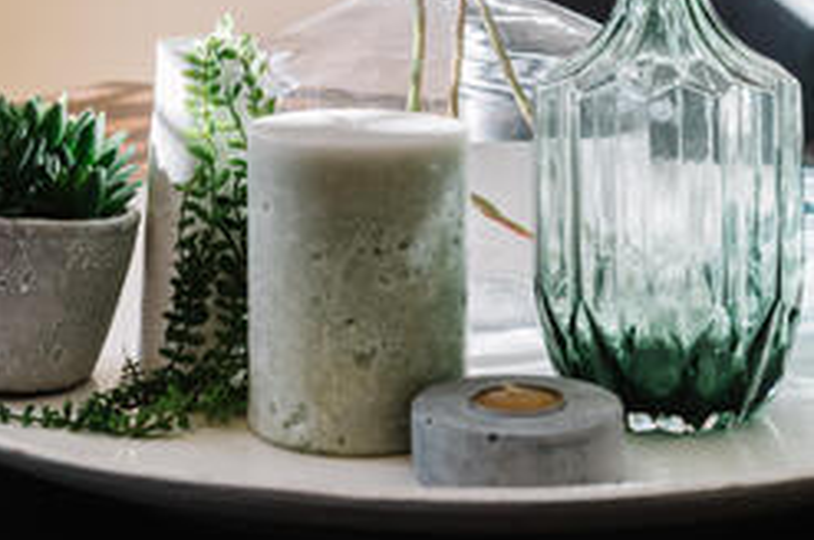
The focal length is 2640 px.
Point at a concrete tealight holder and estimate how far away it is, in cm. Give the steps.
Pixel: (515, 432)
Endpoints: (413, 432), (624, 432)
Size in the image = 624 - 413 = 211 px
Actual size ≈ 8.7 cm
Distance = focal length * actual size / size in the image = 2640 * 8.7 / 211 = 108.9 cm
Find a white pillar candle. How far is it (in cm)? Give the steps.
Pixel: (354, 274)
Endpoints: (337, 452), (367, 113)
Size in the image = sqrt((367 - 337)^2 + (452 - 113)^2) = 340 px
Actual size ≈ 14.9 cm
Distance = focal length * actual size / size in the image = 2640 * 14.9 / 340 = 115.7 cm
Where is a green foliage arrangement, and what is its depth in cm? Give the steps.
Pixel: (196, 271)
Endpoints: (133, 436), (255, 44)
Size in the image = sqrt((255 - 133)^2 + (436 - 44)^2) = 411 px
Actual size ≈ 19.4 cm
Distance = focal length * actual size / size in the image = 2640 * 19.4 / 411 = 124.6 cm
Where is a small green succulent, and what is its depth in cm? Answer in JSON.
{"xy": [31, 166], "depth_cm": 125.2}
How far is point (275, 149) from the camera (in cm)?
116.8
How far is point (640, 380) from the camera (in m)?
1.188
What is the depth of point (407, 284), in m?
1.154
